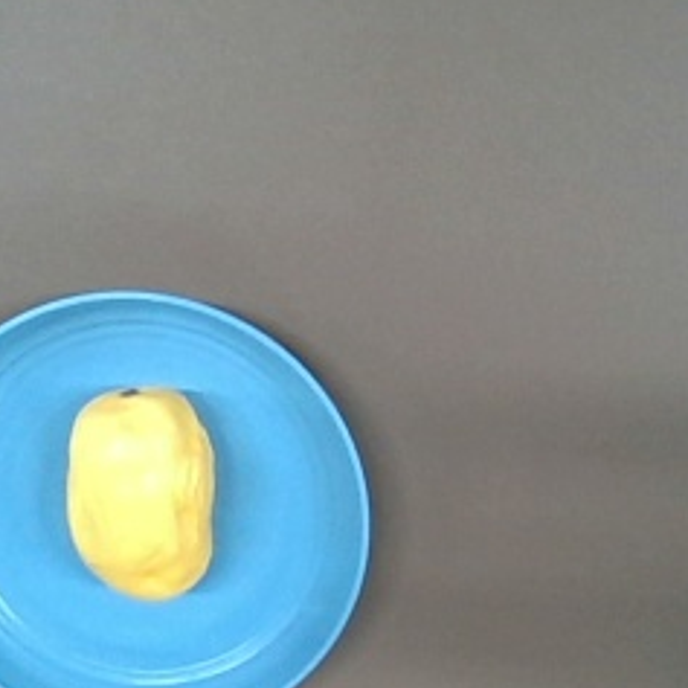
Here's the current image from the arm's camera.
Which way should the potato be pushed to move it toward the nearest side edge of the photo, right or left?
Left
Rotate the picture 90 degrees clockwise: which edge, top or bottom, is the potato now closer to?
Top
